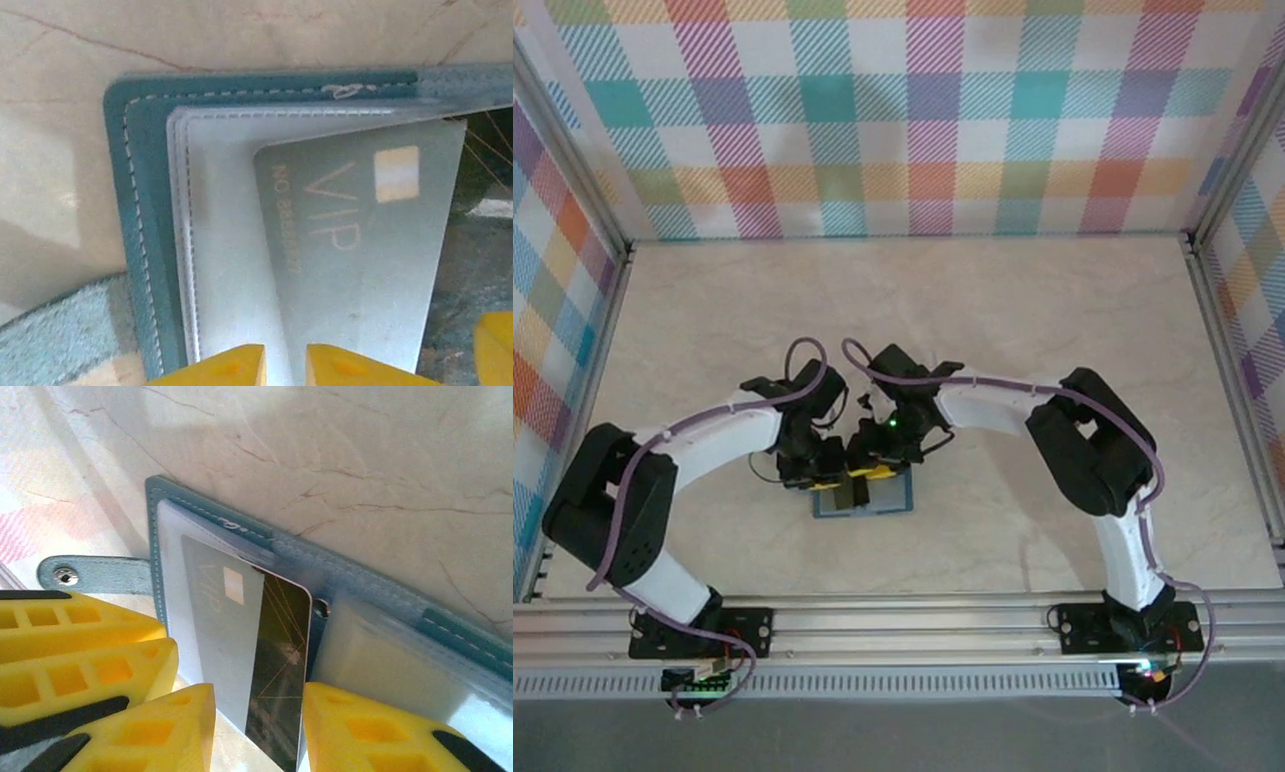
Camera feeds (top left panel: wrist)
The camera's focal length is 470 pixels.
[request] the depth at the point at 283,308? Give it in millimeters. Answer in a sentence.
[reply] In camera coordinates, the point at 283,308 has a depth of 100 millimeters.
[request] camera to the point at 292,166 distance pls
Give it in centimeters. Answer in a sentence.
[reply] Looking through the camera, the point at 292,166 is about 8.6 centimeters away.
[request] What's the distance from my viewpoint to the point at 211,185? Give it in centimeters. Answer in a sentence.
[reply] Seen from the camera, the point at 211,185 lies at a depth of 8.7 centimeters.
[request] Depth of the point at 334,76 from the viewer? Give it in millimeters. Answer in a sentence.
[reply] The camera is separated from the point at 334,76 by 85 millimeters.
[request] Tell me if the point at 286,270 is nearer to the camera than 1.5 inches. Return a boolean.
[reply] false
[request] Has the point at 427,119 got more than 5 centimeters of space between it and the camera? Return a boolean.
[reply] true
